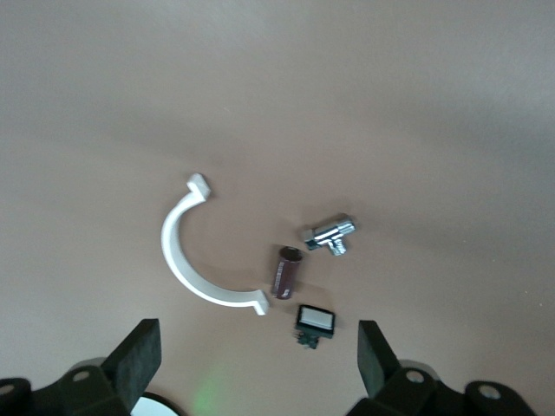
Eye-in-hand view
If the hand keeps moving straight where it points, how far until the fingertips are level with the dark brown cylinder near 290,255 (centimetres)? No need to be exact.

I'd say 24 centimeters.

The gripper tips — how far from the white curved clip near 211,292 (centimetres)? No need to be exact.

About 30 centimeters from the white curved clip near 211,292.

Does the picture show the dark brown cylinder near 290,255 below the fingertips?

No.

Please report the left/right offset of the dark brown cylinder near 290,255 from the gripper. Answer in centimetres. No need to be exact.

I'd say 2 centimeters to the right.

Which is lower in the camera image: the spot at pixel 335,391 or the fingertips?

The spot at pixel 335,391 is lower in the camera image.

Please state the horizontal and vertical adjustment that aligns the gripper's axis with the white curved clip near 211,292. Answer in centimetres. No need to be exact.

To line the gripper up with the white curved clip near 211,292 in its own frame, it should move 8 centimeters to the left and 7 centimeters down.

